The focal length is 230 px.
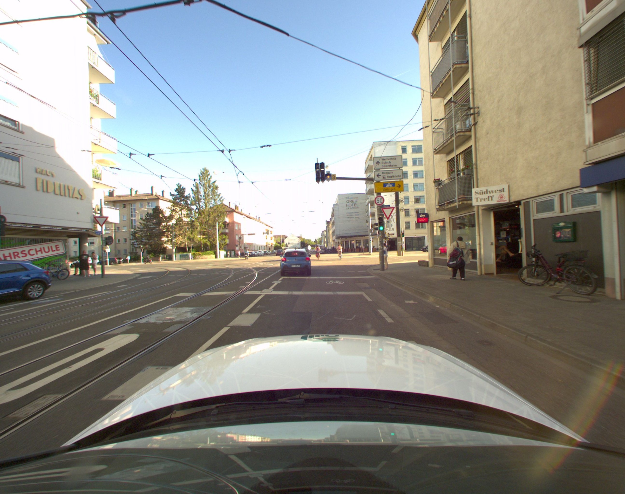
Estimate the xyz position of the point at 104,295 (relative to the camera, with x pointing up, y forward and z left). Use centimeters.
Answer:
(-183, 867, 789)

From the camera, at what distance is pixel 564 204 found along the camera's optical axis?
6.15 metres

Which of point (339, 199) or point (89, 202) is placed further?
point (339, 199)

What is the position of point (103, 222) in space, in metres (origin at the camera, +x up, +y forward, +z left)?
(1.55, 15.65, 14.27)

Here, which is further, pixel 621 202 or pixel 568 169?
pixel 568 169

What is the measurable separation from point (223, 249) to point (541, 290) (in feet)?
208

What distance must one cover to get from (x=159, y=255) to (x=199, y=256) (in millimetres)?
10490

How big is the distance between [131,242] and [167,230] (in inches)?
531

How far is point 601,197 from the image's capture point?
17.3 feet

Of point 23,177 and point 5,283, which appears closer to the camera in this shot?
point 5,283

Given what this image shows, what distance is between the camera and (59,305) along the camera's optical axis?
7.24 meters

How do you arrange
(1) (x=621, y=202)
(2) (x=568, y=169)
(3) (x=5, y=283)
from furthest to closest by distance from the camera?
(3) (x=5, y=283)
(2) (x=568, y=169)
(1) (x=621, y=202)

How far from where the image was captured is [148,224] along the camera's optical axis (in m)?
51.6

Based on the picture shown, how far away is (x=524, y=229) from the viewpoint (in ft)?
24.2

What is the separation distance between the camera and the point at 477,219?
9.27 meters

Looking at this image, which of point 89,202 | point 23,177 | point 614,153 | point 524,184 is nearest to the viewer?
point 614,153

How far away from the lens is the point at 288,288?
29.6 ft

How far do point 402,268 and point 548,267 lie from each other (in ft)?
27.0

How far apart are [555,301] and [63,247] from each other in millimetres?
23743

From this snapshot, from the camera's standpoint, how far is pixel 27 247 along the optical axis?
43.4ft

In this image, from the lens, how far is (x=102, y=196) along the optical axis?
63.9 ft

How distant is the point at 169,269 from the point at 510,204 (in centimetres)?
2667

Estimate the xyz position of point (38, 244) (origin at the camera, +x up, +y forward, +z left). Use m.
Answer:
(0.04, 13.79, 16.43)
